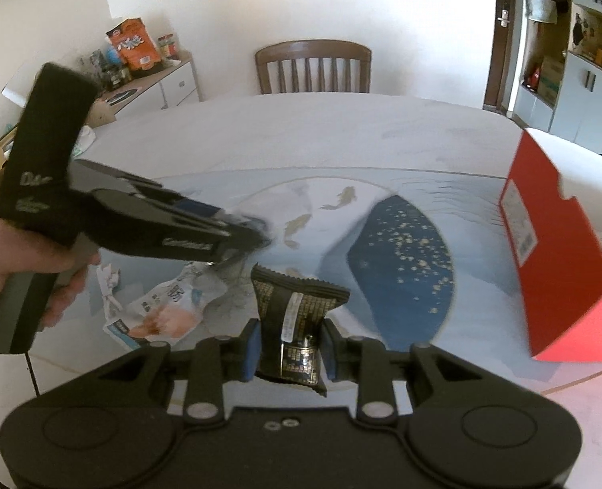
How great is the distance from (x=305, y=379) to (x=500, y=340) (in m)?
0.18

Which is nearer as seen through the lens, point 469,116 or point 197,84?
point 469,116

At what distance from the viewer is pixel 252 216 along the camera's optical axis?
32.2cm

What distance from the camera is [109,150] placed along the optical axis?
0.51m

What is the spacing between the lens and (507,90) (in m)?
2.17

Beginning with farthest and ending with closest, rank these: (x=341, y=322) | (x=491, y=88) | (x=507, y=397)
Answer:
(x=491, y=88) → (x=341, y=322) → (x=507, y=397)

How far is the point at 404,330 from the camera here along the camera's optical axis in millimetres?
219

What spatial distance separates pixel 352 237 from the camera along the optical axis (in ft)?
0.95

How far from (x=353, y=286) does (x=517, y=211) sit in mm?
201

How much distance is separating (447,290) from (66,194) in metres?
0.28

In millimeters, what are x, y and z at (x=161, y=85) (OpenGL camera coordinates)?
(-486, 569, -857)

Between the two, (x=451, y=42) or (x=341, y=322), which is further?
(x=451, y=42)

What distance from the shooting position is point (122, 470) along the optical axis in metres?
0.03

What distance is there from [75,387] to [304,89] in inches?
51.26

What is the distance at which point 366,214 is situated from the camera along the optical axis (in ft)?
1.02

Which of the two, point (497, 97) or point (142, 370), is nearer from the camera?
point (142, 370)

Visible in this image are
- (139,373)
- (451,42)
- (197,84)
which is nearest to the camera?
(139,373)

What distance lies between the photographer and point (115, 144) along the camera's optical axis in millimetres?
526

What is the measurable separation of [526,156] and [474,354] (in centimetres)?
20.9

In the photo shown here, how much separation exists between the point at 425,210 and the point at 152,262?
302 millimetres

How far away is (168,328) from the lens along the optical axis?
8.69 inches

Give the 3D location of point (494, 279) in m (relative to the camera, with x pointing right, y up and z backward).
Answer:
(0.187, -0.032, -0.242)

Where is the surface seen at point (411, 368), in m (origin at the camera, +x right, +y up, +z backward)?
(0.035, -0.039, -0.083)
